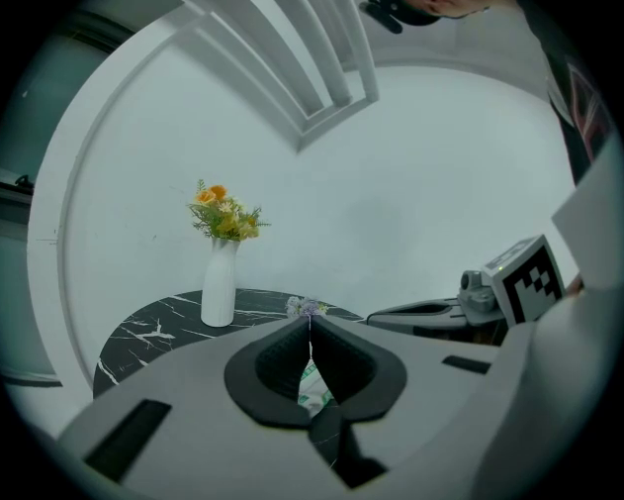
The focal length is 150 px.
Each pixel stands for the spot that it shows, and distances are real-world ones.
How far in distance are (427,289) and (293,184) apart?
94.4cm

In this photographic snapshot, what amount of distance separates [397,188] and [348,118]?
620mm

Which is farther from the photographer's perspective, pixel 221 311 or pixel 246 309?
pixel 246 309

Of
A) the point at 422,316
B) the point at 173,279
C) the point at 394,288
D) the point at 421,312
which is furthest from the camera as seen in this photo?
the point at 394,288

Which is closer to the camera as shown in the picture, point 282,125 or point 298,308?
point 298,308

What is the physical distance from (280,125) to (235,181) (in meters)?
0.505

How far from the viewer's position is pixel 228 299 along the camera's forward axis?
1.187 feet

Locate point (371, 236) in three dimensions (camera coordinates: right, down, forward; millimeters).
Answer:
(280, -65, 674)

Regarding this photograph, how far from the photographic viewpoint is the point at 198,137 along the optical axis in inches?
15.43

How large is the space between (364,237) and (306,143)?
0.786 meters

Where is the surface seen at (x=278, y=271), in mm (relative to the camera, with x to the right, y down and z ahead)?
(-209, 136, 906)

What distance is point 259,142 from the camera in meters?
0.650

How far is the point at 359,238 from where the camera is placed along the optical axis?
0.700 metres

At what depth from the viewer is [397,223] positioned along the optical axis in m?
0.623

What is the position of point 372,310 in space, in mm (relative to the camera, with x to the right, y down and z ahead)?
(278, 279, 635)

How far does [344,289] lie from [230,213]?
592 millimetres

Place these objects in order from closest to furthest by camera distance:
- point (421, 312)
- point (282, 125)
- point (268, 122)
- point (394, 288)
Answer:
point (421, 312), point (394, 288), point (268, 122), point (282, 125)

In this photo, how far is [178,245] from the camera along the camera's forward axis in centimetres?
42.8

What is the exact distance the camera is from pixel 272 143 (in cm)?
72.5

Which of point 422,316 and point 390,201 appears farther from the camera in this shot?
point 390,201

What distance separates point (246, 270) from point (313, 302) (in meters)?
0.418

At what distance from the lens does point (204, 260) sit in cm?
52.3

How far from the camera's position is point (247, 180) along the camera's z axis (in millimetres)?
646
